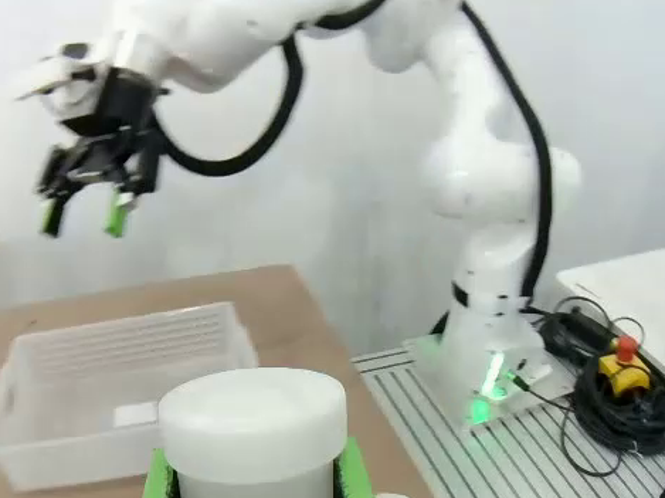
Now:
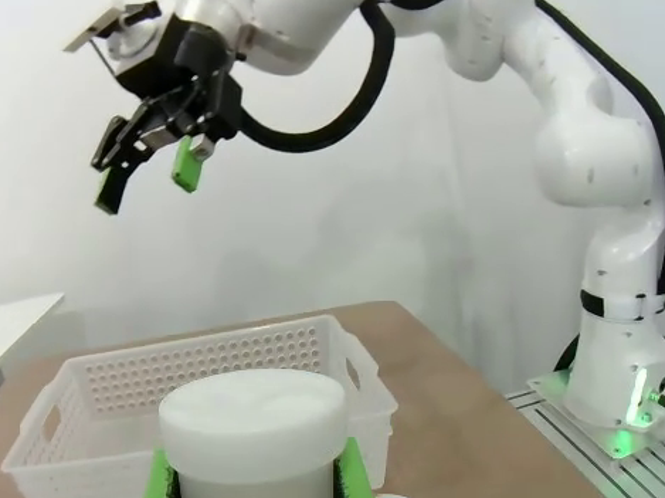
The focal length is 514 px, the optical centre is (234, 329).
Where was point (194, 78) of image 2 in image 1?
[124, 128]
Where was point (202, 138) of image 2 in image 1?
[129, 195]
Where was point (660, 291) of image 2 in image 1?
[522, 293]
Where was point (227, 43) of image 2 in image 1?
[154, 83]
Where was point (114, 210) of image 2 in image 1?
[54, 234]
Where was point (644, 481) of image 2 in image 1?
[489, 448]
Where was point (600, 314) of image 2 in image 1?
[466, 305]
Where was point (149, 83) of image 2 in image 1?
[85, 129]
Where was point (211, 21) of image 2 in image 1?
[141, 65]
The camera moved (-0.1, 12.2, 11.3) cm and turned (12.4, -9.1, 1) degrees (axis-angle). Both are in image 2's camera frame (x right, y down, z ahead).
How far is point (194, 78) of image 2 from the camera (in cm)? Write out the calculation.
Match in image 1: (124, 128)
Lens distortion: too large to triangulate
Depth ≈ 38.5 cm
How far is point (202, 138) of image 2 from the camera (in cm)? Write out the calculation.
Match in image 1: (129, 195)
Lens distortion: too large to triangulate
Depth ≈ 35.7 cm
